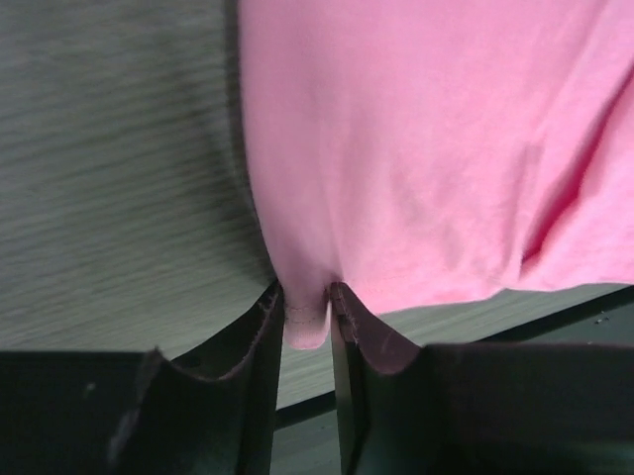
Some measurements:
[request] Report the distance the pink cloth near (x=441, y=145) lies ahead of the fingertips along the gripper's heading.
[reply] 2.4 cm.
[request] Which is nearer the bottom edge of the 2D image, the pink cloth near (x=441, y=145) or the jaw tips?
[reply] The jaw tips.
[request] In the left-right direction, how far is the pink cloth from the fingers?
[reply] 4.4 cm right.
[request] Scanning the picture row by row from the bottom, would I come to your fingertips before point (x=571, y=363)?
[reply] No.
